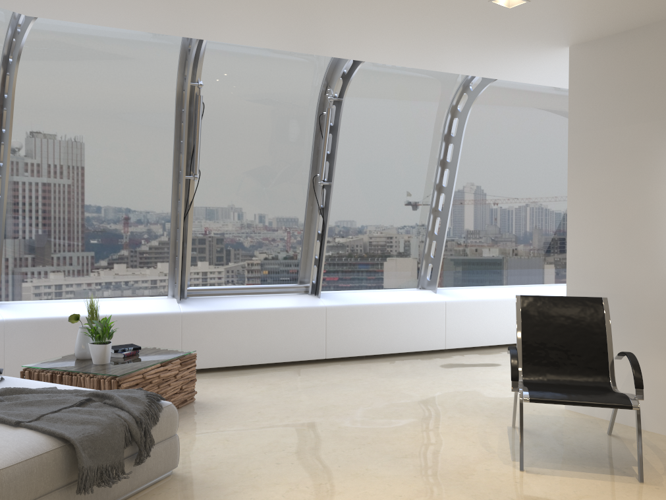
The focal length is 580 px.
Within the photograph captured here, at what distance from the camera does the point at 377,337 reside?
6618mm

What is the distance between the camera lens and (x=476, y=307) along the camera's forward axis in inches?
281

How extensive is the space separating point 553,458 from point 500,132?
4.50 metres

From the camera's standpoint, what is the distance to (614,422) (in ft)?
13.1

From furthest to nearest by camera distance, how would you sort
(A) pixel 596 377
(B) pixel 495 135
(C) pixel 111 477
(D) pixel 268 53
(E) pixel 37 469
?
(B) pixel 495 135, (D) pixel 268 53, (A) pixel 596 377, (C) pixel 111 477, (E) pixel 37 469

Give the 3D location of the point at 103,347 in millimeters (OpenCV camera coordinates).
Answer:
(-1692, 722, 4308)

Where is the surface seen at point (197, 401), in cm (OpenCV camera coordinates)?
(-113, 126, 488)

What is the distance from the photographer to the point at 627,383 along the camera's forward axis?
431 cm

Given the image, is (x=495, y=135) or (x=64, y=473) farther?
(x=495, y=135)

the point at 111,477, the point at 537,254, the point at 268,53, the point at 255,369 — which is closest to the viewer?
the point at 111,477

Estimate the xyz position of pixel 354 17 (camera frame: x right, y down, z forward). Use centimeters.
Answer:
(15, -162, 406)

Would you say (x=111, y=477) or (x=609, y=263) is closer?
(x=111, y=477)

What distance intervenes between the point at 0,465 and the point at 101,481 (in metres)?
0.55

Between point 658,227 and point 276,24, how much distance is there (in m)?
3.07

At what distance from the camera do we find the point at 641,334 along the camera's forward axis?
4224mm

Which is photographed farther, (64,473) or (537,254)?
(537,254)

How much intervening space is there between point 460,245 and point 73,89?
475 centimetres

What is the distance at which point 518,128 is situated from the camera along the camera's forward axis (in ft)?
23.7

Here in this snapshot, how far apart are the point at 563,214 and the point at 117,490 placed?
6765mm

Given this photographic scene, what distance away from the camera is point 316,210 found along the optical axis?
6358 millimetres

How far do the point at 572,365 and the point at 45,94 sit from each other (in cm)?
490

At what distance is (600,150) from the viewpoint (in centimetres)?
446

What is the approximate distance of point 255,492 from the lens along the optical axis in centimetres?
314
